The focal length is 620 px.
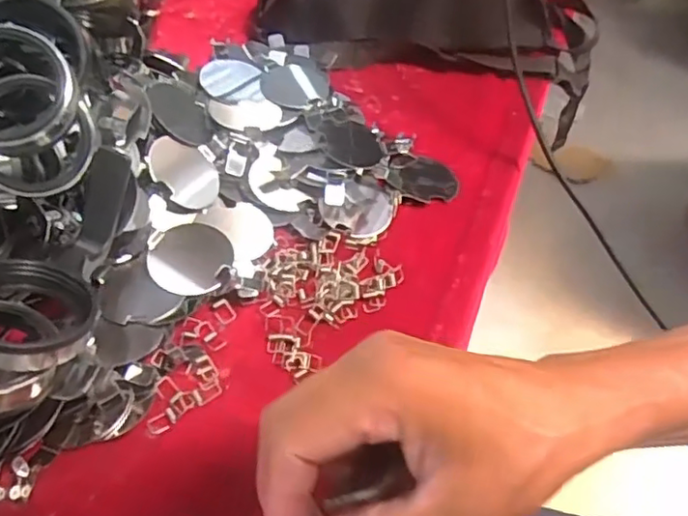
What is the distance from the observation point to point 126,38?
502 millimetres

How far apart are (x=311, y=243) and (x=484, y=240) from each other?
12.8 centimetres

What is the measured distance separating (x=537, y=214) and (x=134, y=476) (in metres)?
1.441

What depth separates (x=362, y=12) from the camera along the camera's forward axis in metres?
0.595

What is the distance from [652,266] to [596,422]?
63.52 inches

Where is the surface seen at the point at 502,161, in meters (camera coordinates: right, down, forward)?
(0.132, -0.080, 0.514)

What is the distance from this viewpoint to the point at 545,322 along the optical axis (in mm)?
1239

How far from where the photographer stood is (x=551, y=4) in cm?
64.4

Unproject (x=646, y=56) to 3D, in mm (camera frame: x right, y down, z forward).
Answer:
(1243, -826, 2539)

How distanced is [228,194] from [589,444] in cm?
31.1

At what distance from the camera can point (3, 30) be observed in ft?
1.138

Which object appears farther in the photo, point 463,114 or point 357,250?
point 463,114

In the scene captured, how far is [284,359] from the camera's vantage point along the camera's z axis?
38.0cm

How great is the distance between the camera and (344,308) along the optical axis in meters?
0.408

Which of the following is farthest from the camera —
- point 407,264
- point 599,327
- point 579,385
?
point 599,327

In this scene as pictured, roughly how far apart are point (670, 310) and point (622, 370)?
1566mm

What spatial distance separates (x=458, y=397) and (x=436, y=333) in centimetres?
19.9

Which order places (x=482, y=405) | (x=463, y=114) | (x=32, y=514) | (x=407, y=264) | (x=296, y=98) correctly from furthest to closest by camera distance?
(x=463, y=114) → (x=296, y=98) → (x=407, y=264) → (x=32, y=514) → (x=482, y=405)

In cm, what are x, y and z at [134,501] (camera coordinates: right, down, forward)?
(-11.1, 12.9, 32.8)

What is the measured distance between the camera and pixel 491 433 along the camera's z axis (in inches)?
8.13

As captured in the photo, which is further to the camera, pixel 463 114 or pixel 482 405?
pixel 463 114

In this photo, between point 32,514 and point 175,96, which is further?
point 175,96

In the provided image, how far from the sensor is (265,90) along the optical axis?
1.666 feet
